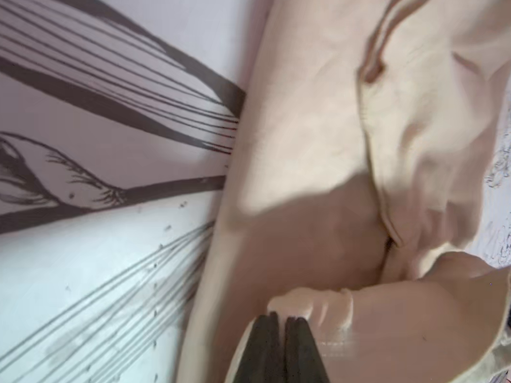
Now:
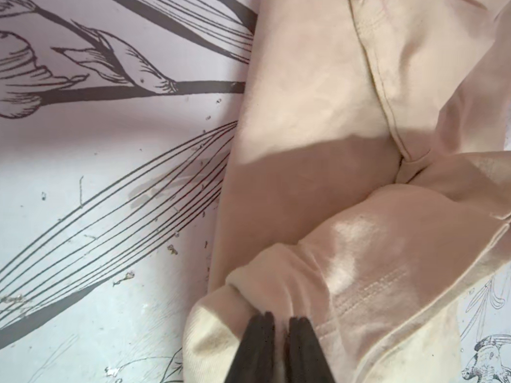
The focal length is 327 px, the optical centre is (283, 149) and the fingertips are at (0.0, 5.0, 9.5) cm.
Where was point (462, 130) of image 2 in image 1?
[445, 204]
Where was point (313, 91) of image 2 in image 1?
[306, 185]
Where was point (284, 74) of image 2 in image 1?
[277, 179]
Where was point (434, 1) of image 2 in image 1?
[444, 77]
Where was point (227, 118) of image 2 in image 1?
[194, 223]
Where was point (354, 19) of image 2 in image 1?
[359, 104]
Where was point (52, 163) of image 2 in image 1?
out of view
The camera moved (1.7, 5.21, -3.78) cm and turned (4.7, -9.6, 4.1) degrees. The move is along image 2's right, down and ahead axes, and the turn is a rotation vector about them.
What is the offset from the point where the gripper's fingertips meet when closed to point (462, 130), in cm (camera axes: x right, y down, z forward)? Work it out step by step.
Same point in image 1: (445, 204)
Lens distortion: small
With the camera's turn undone = (445, 204) rotated by (-4.7, 9.6, -4.1) degrees = (529, 224)
Disparity in y = 224 - 130 = 94 px
Pixels from centre = 224 - 149 = 75 px
Depth = (focal length * move down - pixels from centre * move ahead) / disparity = (327 * 5.21 - 75 * (-3.78)) / 94 = (1703.67 - (-283.5)) / 94 = 1987.17 / 94 = 21.1 cm
Right of the camera = (x - centre x) * depth / focal length = (462 - 283) * 21.1 / 327 = 11.6 cm
Down from the camera = (y - centre y) * depth / focal length = (130 - 149) * 21.1 / 327 = -1.2 cm
From the fingertips = (right, down, depth) - fingertips = (11.6, -1.2, 21.1) - (0.0, 5.0, 9.5) = (11.6, -6.2, 11.6) cm
Between the fingers? no
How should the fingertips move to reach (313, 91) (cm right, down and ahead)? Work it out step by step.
Same point in image 1: (306, 185)
Lens distortion: small
With the camera's turn undone = (306, 185) rotated by (-4.7, 9.6, -4.1) degrees = (367, 210)
Disparity in y = 210 - 91 = 119 px
Pixels from centre = 210 - 149 = 61 px
Depth = (focal length * move down - pixels from centre * move ahead) / disparity = (327 * 5.21 - 61 * (-3.78)) / 119 = (1703.67 - (-230.58)) / 119 = 1934.25 / 119 = 16.3 cm
Right of the camera: about 1.5 cm
Down from the camera: about -2.7 cm
From the fingertips = (right, down, depth) - fingertips = (1.5, -2.7, 16.3) - (0.0, 5.0, 9.5) = (1.5, -7.7, 6.8) cm
Between the fingers? no
